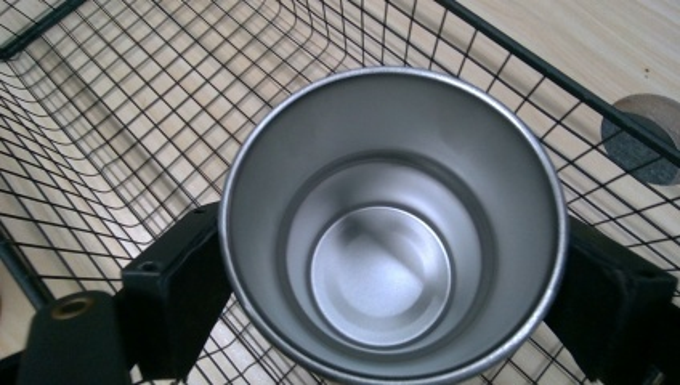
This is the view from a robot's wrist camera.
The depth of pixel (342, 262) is 11.4 cm.
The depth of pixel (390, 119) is 9.0 cm.
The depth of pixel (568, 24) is 19.4 cm.
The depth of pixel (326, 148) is 9.5 cm.
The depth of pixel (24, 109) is 20.1 cm.
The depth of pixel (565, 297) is 7.3 cm.
